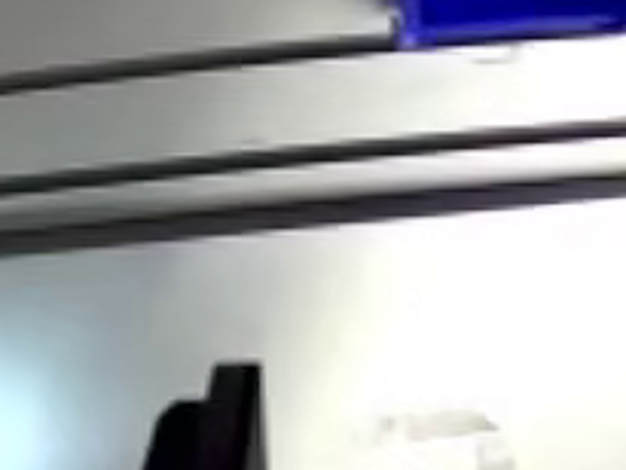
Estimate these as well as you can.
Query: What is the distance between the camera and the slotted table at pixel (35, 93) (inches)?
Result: 20.6 in
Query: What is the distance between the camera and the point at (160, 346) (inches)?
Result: 22.3 in
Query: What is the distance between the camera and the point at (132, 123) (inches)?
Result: 20.9 in
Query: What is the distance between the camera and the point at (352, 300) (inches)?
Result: 21.9 in
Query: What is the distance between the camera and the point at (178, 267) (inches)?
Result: 21.6 in
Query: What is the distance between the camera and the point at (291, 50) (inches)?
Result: 20.7 in
